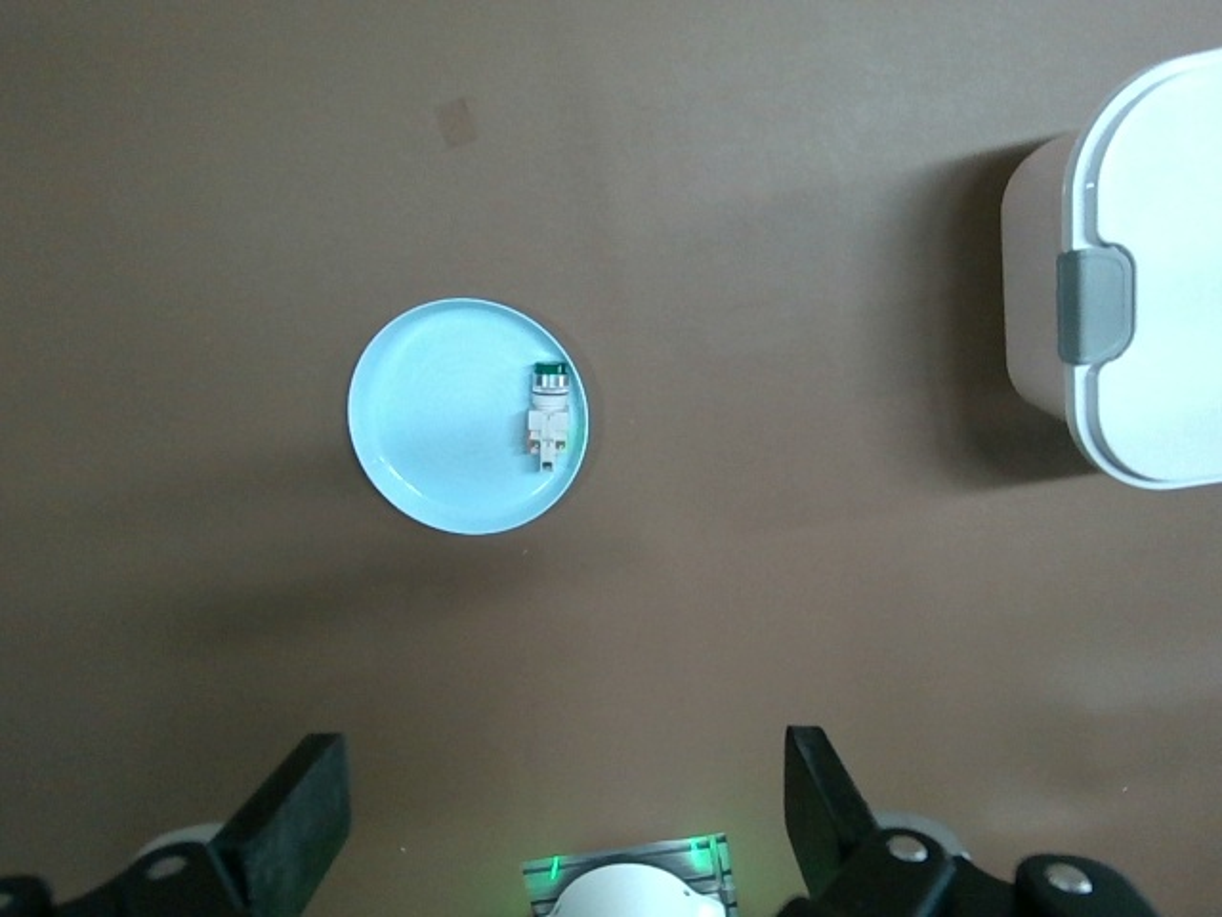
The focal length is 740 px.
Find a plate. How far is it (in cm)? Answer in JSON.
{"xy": [440, 396], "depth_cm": 57.8}
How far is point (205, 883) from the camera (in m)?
0.100
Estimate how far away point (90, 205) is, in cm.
54.2
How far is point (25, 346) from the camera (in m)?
0.570
